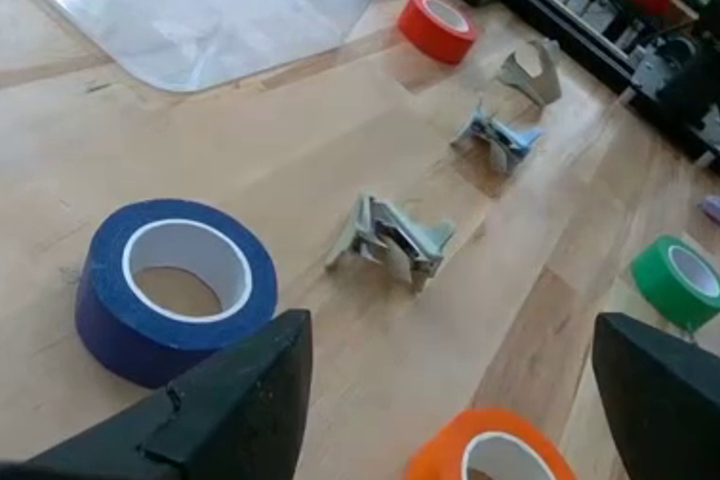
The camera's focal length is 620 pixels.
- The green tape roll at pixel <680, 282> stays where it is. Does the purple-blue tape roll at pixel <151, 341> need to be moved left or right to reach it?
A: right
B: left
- A: right
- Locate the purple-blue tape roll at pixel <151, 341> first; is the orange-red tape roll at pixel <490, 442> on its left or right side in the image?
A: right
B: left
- A: right
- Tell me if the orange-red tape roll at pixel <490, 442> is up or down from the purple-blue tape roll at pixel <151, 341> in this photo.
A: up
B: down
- B: down
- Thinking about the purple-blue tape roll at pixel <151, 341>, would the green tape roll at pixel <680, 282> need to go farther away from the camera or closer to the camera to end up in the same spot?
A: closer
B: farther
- A: closer
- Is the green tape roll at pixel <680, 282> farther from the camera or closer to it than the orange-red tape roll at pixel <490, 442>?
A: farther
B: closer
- A: farther
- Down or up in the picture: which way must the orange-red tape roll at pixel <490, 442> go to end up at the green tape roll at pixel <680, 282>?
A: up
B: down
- A: up
